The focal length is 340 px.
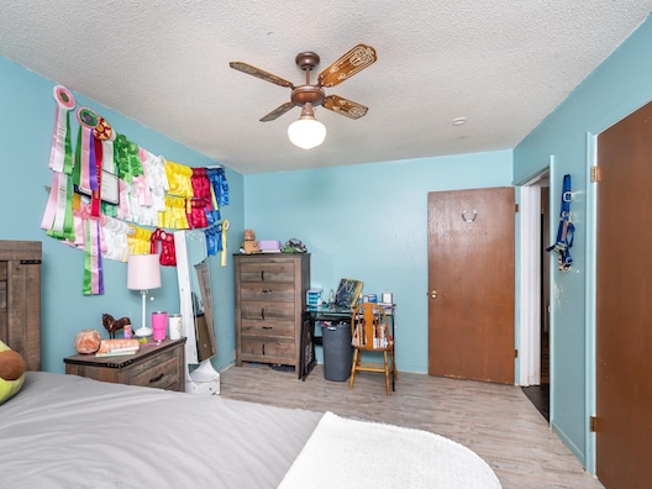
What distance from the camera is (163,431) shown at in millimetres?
1097

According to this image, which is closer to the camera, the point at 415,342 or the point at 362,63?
the point at 362,63

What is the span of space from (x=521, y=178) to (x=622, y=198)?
1646 mm

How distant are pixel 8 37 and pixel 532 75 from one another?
9.53 feet

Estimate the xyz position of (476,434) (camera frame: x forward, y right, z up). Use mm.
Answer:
(2619, 1110, -1418)

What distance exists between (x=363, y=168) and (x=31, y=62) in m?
3.18

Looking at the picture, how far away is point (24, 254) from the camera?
1.65 m

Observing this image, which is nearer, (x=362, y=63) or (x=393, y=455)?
(x=393, y=455)

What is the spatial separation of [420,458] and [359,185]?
341 centimetres

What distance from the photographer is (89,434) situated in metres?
1.06

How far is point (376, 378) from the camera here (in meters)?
3.72

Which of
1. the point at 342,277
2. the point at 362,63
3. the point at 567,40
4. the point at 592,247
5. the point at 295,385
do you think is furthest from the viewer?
the point at 342,277

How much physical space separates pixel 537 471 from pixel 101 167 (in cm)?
349

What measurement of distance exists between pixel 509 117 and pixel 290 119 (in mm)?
1774

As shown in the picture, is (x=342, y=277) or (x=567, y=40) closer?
(x=567, y=40)

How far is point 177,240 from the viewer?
3.04 meters

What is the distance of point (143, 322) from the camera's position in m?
2.48

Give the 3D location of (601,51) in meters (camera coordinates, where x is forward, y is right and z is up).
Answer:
(1.92, 1.48, 1.04)

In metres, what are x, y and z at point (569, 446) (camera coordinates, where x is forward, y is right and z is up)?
(2.43, 1.64, -1.37)

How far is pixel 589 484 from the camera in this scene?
6.85 feet

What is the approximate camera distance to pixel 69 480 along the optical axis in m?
0.84

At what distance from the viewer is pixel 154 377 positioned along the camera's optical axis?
6.84ft

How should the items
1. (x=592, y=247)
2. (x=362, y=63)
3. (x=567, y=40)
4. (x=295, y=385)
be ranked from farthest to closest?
(x=295, y=385)
(x=592, y=247)
(x=567, y=40)
(x=362, y=63)
